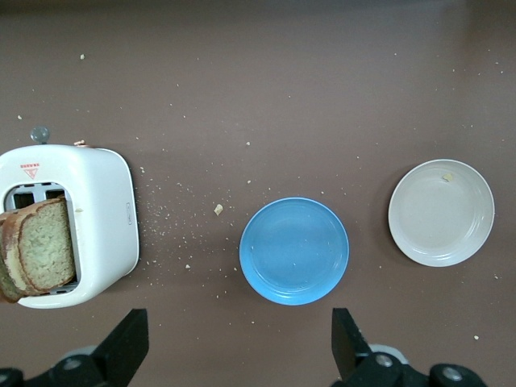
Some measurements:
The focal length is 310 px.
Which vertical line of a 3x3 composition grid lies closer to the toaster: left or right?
left
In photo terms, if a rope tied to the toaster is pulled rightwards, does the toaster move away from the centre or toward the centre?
toward the centre
